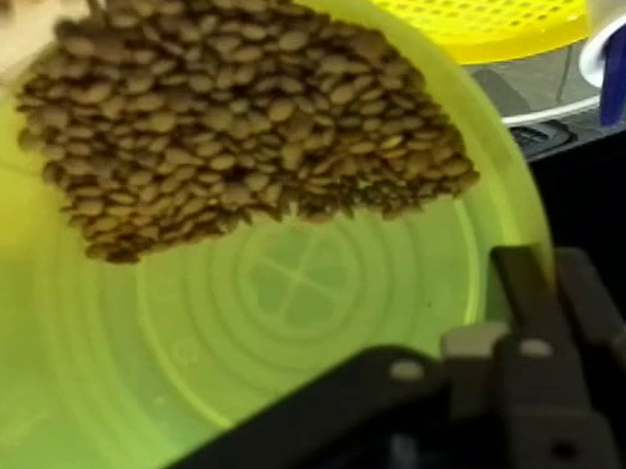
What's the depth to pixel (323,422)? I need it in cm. 10.9 cm or so.
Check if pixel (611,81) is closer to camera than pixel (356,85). no
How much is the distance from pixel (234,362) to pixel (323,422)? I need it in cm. Roughly 9.4 cm.
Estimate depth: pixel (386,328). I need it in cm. Roughly 19.5 cm from the viewpoint.
